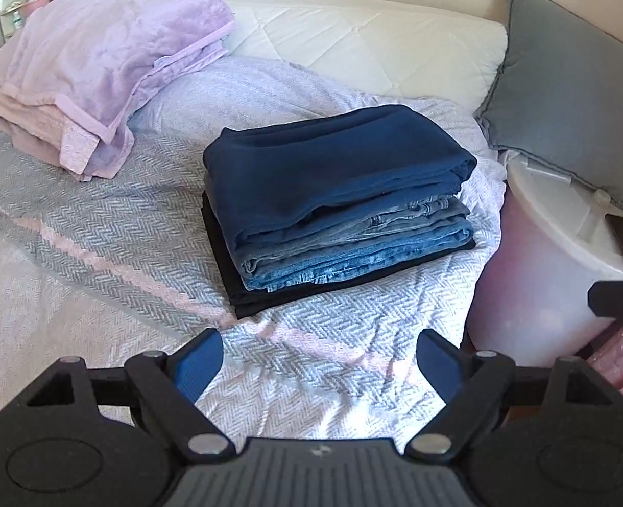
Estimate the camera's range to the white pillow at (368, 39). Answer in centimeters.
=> 69.3
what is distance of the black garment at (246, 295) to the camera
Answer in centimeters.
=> 43.1
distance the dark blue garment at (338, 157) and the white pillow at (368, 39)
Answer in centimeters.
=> 43.2
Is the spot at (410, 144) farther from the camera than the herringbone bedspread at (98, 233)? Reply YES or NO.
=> NO.
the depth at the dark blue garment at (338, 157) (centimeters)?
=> 42.6
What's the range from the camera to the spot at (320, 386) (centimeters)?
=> 36.2
